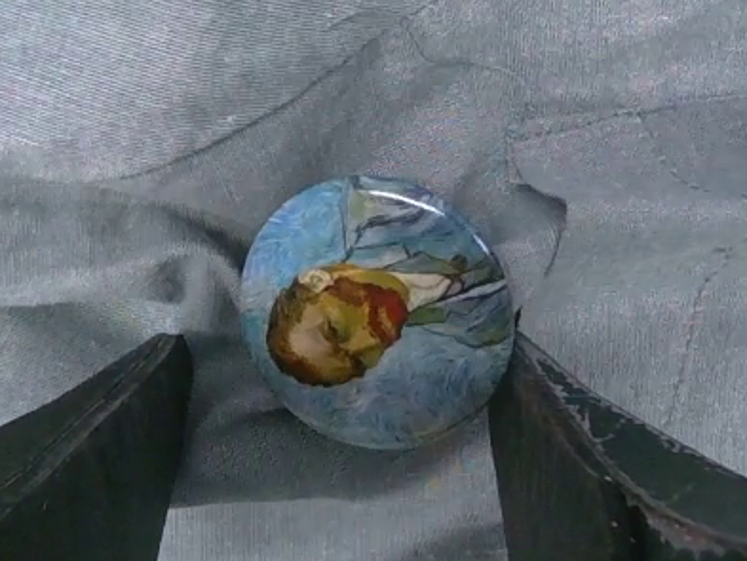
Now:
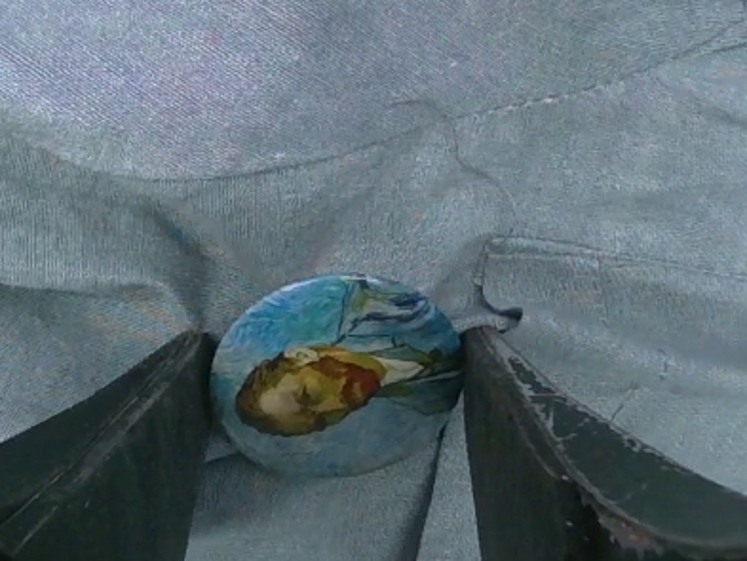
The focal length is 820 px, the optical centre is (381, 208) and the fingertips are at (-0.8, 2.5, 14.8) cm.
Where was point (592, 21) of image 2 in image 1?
out of view
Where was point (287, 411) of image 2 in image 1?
[320, 353]
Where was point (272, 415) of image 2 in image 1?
[306, 359]
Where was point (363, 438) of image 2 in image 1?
[411, 384]
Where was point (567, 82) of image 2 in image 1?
out of view
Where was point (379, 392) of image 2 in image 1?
[409, 320]
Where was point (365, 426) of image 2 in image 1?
[409, 368]
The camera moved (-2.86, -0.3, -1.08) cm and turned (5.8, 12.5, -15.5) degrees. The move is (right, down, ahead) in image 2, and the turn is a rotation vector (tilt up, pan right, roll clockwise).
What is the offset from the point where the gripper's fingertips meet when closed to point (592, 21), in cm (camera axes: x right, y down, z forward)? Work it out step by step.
In image 1: out of view, so can't triangulate
Depth ≈ 13.2 cm
Right of the camera = (x − centre x) × depth ÷ focal length = (592 − 381) × 13.2 ÷ 820 = 3.4 cm
Down from the camera = (y − centre y) × depth ÷ focal length = (21 − 208) × 13.2 ÷ 820 = -3.0 cm
Offset = (right, down, depth) − fingertips = (3.4, -3.0, 13.2) − (-0.8, 2.5, 14.8) = (4.2, -5.5, -1.6) cm
Is that point where the fingertips would close? no
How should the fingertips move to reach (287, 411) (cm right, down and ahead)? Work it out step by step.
In image 1: (320, 353)
Lens distortion: small
Corrected for the turn = (320, 353) rotated by (-5.8, -12.5, 15.5) degrees = (81, 400)
Parallax in x = 81 − 287 = -206 px
Pixels from centre = 81 − 381 = -300 px
Depth = (focal length × move right − pixels from centre × move ahead) ÷ parallax = (820 × (-2.86) − (-300) × (-1.08)) ÷ (-206) = (-2345.2 − 324) ÷ (-206) = -2669.2 ÷ (-206) = 13.0 cm
Right of the camera = (x − centre x) × depth ÷ focal length = (287 − 381) × 13.0 ÷ 820 = -1.5 cm
Down from the camera = (y − centre y) × depth ÷ focal length = (411 − 208) × 13.0 ÷ 820 = 3.2 cm
Offset = (right, down, depth) − fingertips = (-1.5, 3.2, 13.0) − (-0.8, 2.5, 14.8) = (-0.7, 0.7, -1.8) cm
Is that point where the fingertips would close? yes
